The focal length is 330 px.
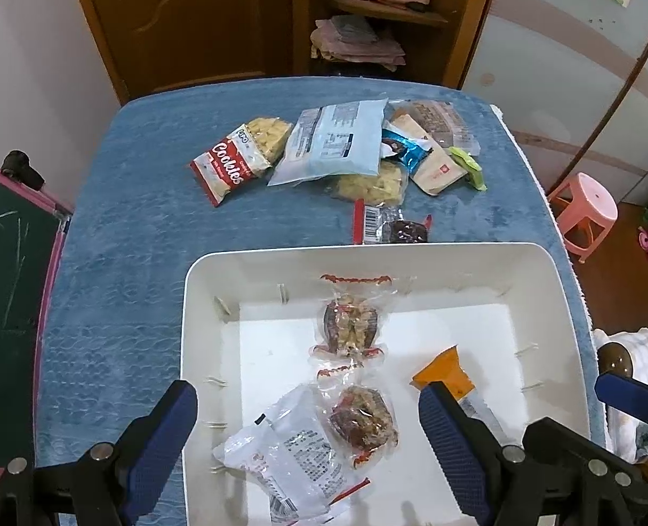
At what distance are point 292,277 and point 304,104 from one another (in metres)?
0.317

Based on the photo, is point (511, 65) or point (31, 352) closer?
point (31, 352)

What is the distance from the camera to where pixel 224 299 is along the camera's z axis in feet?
0.912

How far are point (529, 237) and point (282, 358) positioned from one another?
1.118 feet

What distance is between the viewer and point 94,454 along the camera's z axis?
59 millimetres

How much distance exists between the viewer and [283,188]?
1.226 ft

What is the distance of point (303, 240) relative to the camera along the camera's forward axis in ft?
1.120

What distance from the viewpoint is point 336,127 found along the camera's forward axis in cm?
35.7

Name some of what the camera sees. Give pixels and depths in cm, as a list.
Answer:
- crumpled wrapper (290, 460): 19.4 cm
- cloth-covered table (125, 236): 33.4 cm
- small dark sweet (394, 228): 34.1 cm

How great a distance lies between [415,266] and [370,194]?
118 mm

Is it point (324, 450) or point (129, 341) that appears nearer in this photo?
point (324, 450)

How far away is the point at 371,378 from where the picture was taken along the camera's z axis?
277 mm

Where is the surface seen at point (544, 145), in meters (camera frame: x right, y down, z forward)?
(0.892, -0.499, 1.051)

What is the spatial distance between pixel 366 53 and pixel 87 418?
1184 mm

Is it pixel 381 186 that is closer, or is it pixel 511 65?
pixel 381 186

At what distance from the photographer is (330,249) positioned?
24.2cm

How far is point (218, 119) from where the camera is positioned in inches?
17.16

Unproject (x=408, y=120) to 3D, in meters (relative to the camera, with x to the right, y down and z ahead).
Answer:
(0.114, -0.193, 0.400)
